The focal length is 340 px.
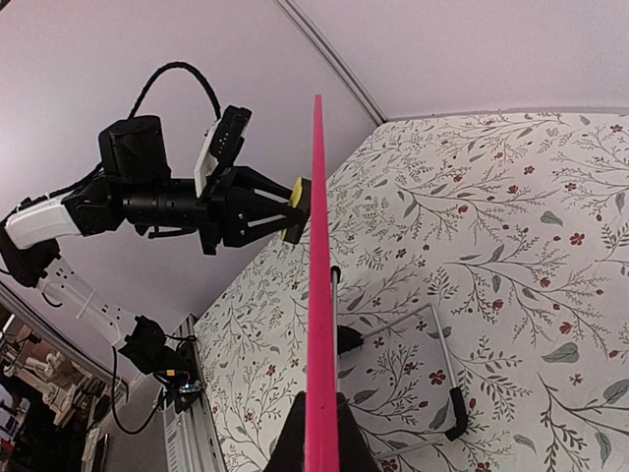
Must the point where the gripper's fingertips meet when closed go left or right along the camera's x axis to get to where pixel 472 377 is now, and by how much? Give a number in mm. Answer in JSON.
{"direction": "right", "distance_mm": 140}

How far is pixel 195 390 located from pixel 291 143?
604 mm

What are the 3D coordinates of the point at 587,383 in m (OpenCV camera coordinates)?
(0.212, 0.116, 0.184)

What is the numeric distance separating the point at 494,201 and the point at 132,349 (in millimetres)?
624

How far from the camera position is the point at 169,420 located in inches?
20.71

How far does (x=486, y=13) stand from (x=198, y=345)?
32.53 inches

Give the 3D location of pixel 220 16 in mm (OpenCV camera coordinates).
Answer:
(-230, -524, 666)

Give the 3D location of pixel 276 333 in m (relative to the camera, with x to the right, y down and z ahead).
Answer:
(-0.063, 0.157, 0.511)

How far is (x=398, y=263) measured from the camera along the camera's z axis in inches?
17.45

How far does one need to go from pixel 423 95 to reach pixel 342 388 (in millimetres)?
627

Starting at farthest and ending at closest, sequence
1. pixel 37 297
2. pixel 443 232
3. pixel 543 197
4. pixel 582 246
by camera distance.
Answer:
1. pixel 37 297
2. pixel 443 232
3. pixel 543 197
4. pixel 582 246

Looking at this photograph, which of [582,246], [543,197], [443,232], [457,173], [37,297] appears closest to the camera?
[582,246]

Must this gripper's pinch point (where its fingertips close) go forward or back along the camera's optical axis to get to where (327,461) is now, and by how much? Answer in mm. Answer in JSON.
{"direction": "back", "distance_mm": 38}

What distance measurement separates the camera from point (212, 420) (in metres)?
0.456

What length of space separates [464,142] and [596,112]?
237 mm

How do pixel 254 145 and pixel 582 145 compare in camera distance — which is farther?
pixel 254 145

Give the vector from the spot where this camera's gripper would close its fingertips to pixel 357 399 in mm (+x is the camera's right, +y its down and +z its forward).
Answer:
(43, 126, 237)

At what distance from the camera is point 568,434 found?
0.169 metres

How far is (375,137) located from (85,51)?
2.411 ft

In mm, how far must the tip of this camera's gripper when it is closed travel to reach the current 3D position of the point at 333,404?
33

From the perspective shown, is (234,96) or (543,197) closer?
(543,197)

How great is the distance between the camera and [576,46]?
1.034 feet

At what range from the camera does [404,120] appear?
79.1 centimetres

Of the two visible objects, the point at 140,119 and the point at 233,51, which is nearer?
the point at 140,119

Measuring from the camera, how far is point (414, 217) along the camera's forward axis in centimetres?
48.5

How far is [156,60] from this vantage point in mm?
634

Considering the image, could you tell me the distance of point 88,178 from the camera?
34.4 cm
